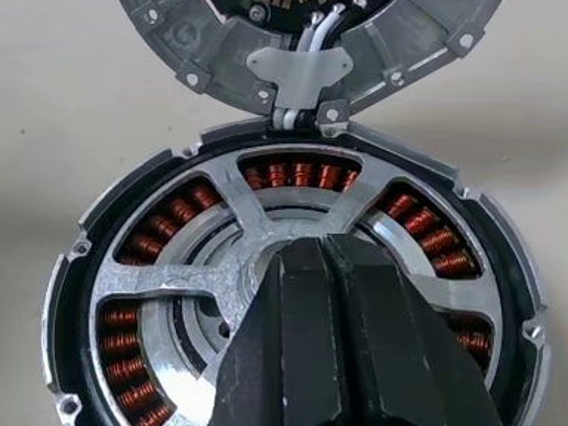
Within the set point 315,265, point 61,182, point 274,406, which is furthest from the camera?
point 61,182

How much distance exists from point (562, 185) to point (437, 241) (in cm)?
6.3

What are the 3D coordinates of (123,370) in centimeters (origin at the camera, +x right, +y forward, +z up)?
(-3.0, 10.7, -2.9)

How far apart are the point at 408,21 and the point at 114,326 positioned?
90 millimetres

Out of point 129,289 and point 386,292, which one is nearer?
point 386,292

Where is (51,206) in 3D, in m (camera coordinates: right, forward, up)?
(-0.069, 0.168, 0.002)

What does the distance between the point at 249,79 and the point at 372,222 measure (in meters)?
0.045

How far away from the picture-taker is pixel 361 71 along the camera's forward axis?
13.3 cm

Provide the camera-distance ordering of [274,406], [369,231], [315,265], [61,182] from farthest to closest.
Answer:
[61,182], [369,231], [315,265], [274,406]

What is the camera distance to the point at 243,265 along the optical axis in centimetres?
11.1

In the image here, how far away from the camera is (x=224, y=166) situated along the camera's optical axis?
123 mm

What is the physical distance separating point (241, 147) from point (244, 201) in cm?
1.6

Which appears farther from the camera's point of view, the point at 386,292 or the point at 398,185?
the point at 398,185

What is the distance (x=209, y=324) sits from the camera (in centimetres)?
11.0

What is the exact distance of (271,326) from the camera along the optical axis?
0.074 metres

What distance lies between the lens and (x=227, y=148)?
0.128 metres

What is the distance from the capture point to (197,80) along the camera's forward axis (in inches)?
5.24

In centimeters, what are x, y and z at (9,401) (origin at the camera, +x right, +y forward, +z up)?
(-6.6, 13.5, -4.5)

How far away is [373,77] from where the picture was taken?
13.3cm

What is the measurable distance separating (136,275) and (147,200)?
0.057ft

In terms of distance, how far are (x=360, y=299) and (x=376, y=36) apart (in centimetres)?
7.4

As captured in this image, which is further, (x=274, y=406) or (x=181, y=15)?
(x=181, y=15)

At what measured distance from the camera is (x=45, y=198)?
0.169 meters
